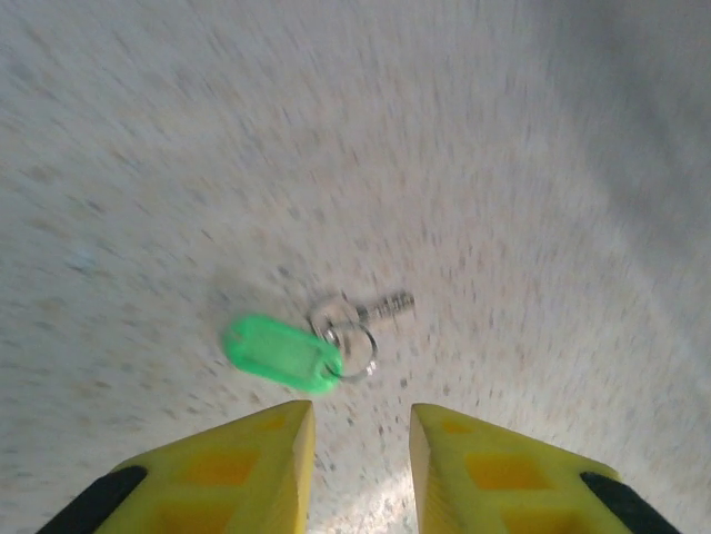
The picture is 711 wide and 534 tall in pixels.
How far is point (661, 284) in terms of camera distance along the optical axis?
0.999ft

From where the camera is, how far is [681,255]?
1.065ft

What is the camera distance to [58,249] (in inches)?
5.76

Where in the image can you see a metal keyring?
[358,347]

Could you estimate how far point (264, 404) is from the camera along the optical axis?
16.7 centimetres

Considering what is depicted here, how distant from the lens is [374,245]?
8.03 inches

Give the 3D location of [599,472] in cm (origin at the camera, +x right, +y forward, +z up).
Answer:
(3.6, 6.3, -3.0)

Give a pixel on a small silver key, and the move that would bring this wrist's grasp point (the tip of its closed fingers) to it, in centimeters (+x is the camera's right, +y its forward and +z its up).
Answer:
[378, 307], offset (0.9, 10.5, 1.5)

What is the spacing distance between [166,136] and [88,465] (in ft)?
0.40

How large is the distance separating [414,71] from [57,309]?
0.20 metres

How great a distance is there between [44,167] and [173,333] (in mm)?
73

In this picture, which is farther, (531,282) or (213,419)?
(531,282)

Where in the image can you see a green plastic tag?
(282,354)

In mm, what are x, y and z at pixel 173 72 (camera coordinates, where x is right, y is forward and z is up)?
(-75, 177, 80)

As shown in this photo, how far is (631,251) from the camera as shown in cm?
29.6

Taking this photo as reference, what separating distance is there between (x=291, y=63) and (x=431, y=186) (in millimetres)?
91

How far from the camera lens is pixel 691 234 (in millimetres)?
338

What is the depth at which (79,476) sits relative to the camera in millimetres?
136

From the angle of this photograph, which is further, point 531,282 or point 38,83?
point 531,282

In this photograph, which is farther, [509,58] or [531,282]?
[509,58]
